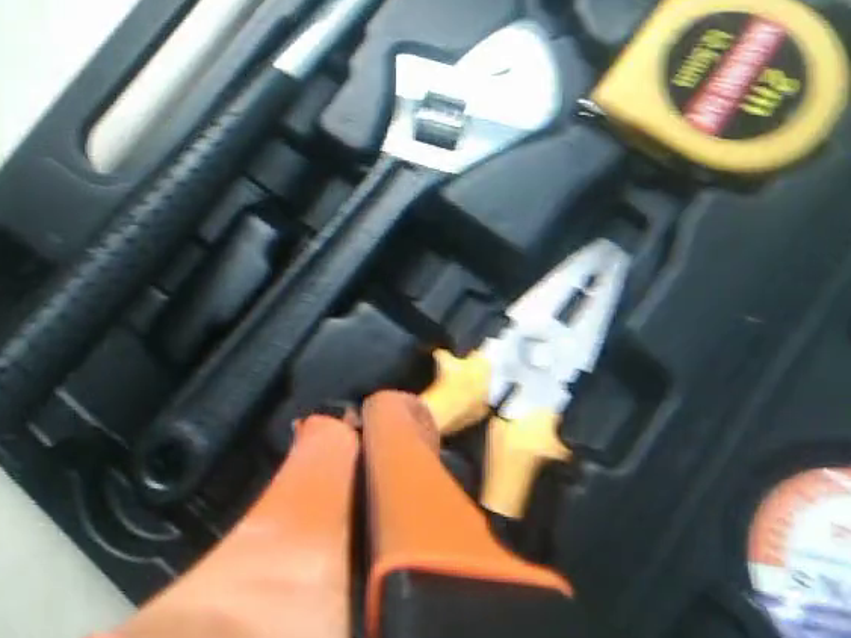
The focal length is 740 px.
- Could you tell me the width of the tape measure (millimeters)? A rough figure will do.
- 60 millimeters
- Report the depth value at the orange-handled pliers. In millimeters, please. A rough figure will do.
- 218 millimeters
